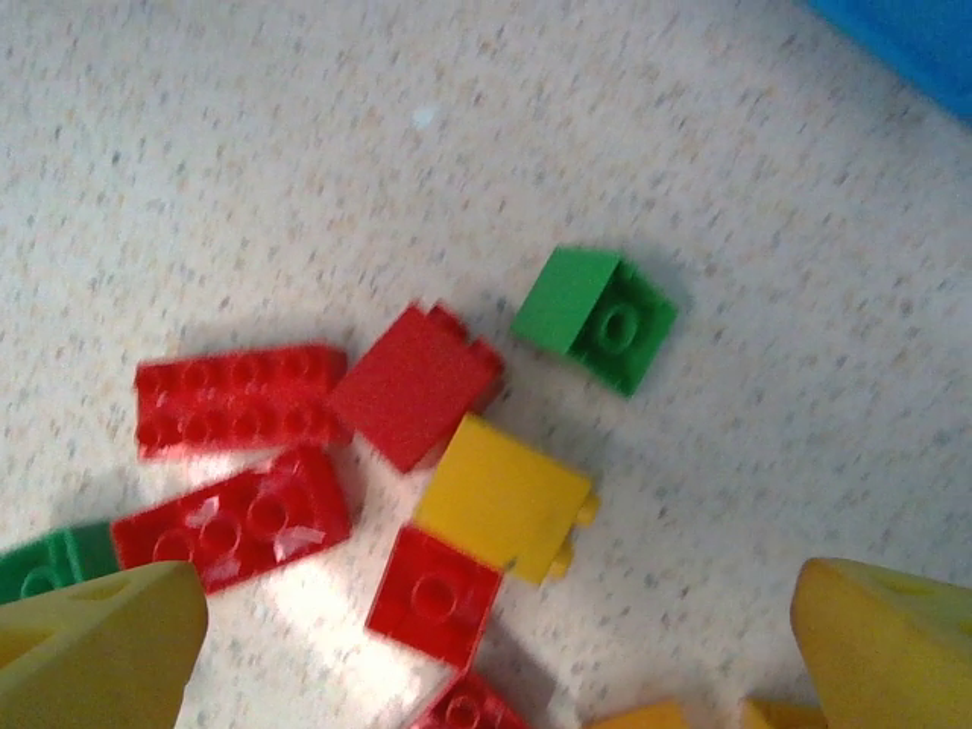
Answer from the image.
Which way the red square moves to reach the green cube at <597, 319>, left or right in the image: right.
The yellow brick at <506, 498> is the target; the vertical direction the red square needs to travel in the image is down.
Toward the yellow brick at <506, 498>, the green cube at <597, 319> must move in the image in this vertical direction: down.
